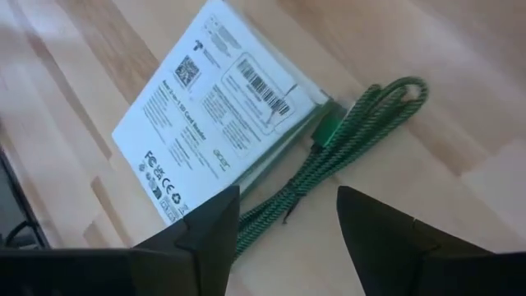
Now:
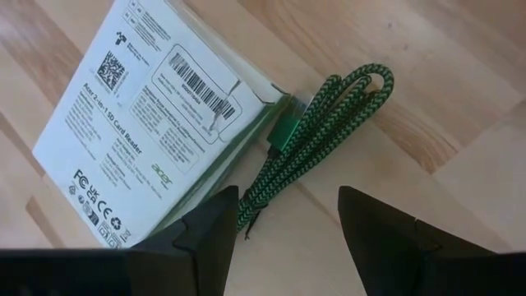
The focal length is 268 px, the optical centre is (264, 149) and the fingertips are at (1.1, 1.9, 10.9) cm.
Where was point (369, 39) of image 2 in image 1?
[407, 56]
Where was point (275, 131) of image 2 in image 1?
[319, 130]
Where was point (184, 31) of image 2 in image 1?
[253, 42]
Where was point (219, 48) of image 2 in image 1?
[280, 58]
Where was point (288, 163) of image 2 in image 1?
[330, 157]
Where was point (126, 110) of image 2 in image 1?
[196, 103]
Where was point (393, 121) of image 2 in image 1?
[425, 127]
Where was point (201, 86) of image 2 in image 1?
[263, 87]
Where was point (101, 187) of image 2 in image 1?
[167, 167]
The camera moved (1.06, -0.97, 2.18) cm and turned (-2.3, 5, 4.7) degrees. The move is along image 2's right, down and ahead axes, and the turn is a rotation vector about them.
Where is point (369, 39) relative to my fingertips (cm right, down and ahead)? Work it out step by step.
Same point in image 1: (407, 56)
Lens distortion: small
Corrected for the turn = (407, 56) rotated by (2.3, -5, -4.7) degrees = (372, 38)
Parallax in x = 372 - 369 = 3 px, too small to triangulate
Depth ≈ 11.7 cm
Right of the camera = (x - centre x) * depth / focal length = (369 - 264) * 11.7 / 268 = 4.6 cm
Down from the camera = (y - centre y) * depth / focal length = (39 - 149) * 11.7 / 268 = -4.8 cm
Offset = (right, down, depth) - fingertips = (4.6, -4.8, 11.7) - (1.1, 1.9, 10.9) = (3.5, -6.7, 0.8) cm
Between the fingers? no
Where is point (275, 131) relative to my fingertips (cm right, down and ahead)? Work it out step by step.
Same point in image 1: (319, 130)
Lens distortion: small
Corrected for the turn = (319, 130) rotated by (2.3, -5, -4.7) degrees = (293, 116)
Parallax in x = 293 - 275 = 18 px
Pixels from centre = 293 - 264 = 29 px
Depth = (focal length * move right - pixels from centre * move ahead) / parallax = (268 * 1.06 - 29 * 2.18) / 18 = (284.08 - 63.22) / 18 = 220.86 / 18 = 12.3 cm
Right of the camera = (x - centre x) * depth / focal length = (275 - 264) * 12.3 / 268 = 0.5 cm
Down from the camera = (y - centre y) * depth / focal length = (131 - 149) * 12.3 / 268 = -0.8 cm
Offset = (right, down, depth) - fingertips = (0.5, -0.8, 12.3) - (1.1, 1.9, 10.9) = (-0.6, -2.7, 1.4) cm
Between the fingers? no
